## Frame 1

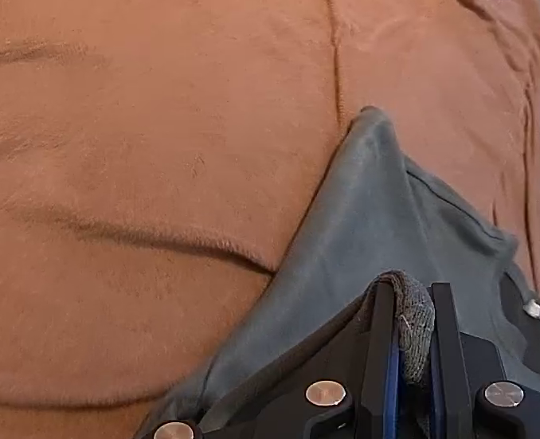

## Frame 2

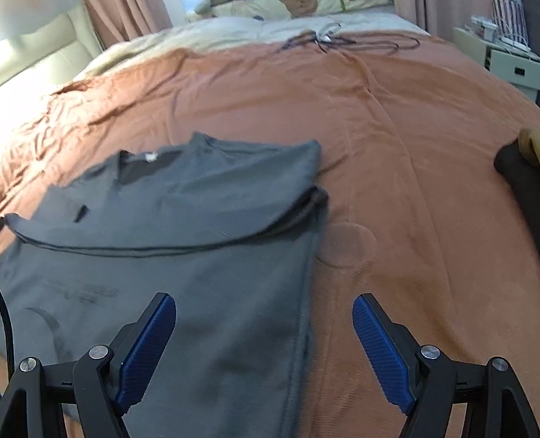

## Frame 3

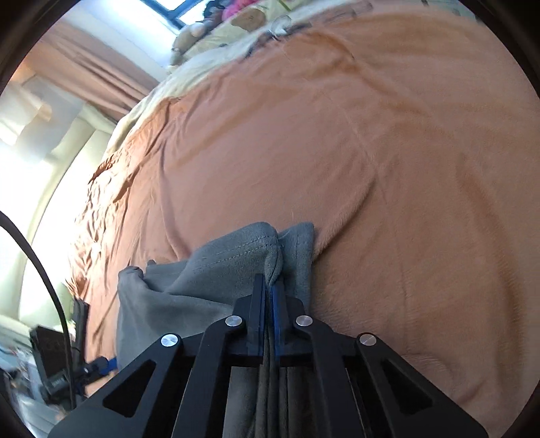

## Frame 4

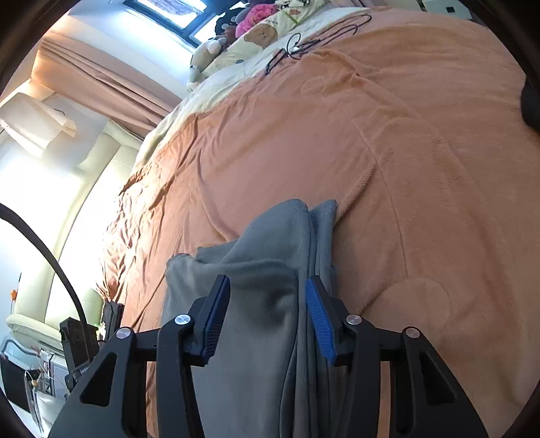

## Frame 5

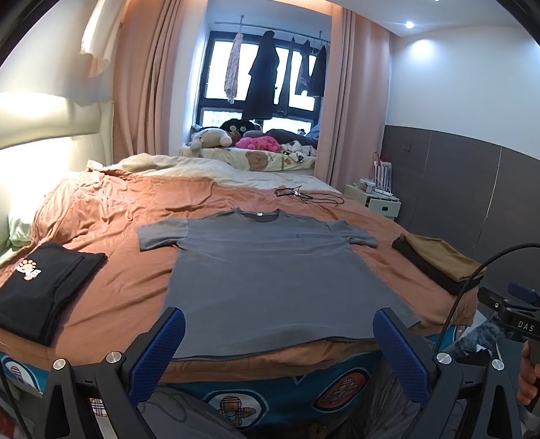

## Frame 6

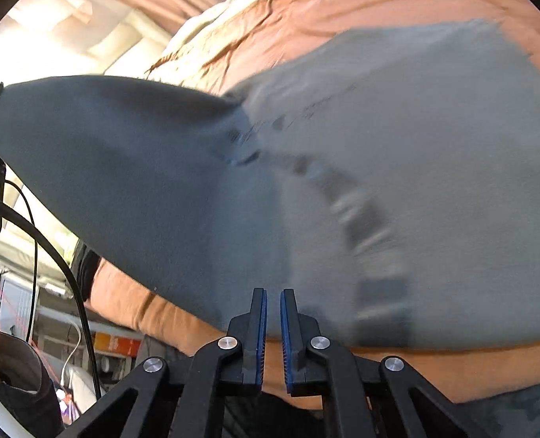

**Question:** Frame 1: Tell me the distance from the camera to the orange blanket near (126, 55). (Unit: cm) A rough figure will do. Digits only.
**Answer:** 22

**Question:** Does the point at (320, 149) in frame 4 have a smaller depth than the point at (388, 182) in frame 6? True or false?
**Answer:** false

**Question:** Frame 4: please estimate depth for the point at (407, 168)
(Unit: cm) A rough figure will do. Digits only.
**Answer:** 13

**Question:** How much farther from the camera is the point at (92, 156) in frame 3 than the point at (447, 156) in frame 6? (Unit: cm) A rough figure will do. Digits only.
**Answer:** 95

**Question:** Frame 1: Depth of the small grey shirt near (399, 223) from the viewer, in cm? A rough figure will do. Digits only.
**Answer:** 31

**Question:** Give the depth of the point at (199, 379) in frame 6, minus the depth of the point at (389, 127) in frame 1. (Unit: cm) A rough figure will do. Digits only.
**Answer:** -24

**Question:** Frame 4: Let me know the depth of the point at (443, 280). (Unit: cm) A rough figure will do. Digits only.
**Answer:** 9

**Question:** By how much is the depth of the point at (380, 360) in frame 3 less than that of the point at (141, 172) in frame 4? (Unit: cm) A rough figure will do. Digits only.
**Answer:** 94

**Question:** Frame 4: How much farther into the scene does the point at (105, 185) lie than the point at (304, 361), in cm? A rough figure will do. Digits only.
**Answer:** 110

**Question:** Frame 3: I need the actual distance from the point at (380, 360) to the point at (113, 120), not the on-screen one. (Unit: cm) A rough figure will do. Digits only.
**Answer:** 191

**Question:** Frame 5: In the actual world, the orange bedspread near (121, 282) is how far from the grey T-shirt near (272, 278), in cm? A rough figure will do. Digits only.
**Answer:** 36

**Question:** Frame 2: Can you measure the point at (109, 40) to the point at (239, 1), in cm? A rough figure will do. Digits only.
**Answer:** 81

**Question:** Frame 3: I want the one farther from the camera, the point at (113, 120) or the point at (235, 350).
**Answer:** point at (113, 120)

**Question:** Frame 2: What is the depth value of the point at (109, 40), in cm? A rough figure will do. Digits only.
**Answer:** 128

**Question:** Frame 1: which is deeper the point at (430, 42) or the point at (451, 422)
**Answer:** point at (430, 42)

